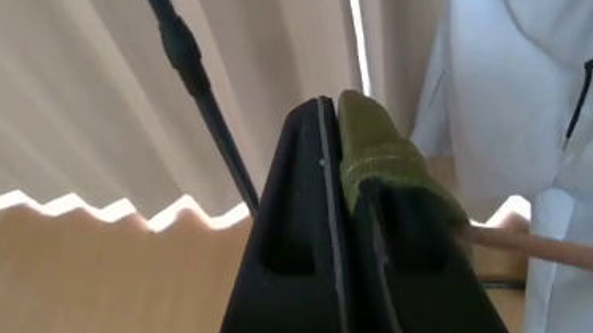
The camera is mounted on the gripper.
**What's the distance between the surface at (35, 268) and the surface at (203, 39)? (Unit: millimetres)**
around 997 millimetres

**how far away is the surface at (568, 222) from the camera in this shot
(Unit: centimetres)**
around 63.3 centimetres

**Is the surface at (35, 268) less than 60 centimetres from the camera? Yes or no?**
no

